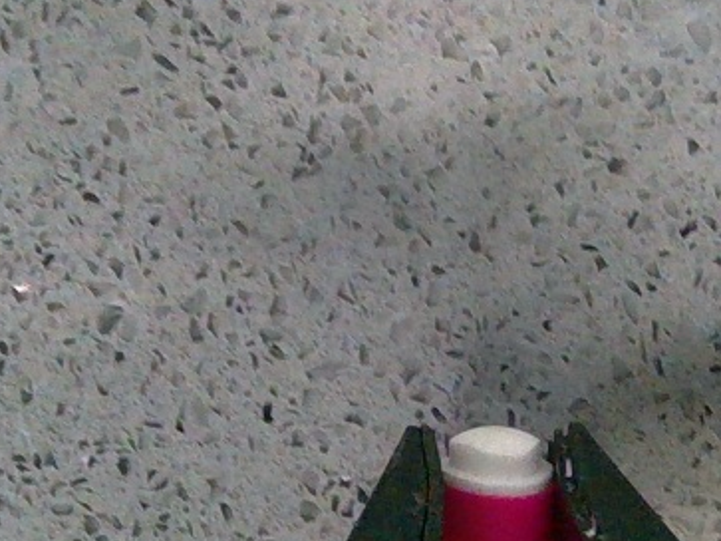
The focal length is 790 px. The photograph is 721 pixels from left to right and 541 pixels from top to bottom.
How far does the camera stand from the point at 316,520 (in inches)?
4.38

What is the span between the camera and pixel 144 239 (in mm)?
117

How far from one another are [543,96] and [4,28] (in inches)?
3.18

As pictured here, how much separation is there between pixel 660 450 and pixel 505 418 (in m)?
0.021

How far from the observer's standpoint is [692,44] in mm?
104

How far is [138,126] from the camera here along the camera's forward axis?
11.8 centimetres

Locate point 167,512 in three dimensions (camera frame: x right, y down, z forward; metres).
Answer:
(-0.028, 0.035, 0.115)

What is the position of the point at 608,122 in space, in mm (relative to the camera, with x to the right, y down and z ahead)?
(34, -20, 106)

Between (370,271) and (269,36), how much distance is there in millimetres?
37

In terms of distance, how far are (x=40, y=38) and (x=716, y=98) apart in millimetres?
97

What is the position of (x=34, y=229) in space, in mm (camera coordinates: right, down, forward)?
(-48, -6, 120)

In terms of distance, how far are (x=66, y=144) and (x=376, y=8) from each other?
0.163ft

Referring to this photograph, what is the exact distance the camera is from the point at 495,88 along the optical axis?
0.108 meters

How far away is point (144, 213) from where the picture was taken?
11.7 centimetres

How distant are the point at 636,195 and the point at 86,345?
0.081 meters

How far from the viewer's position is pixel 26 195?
0.395 ft

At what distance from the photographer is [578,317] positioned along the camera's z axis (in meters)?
0.106

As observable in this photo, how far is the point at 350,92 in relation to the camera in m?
0.112
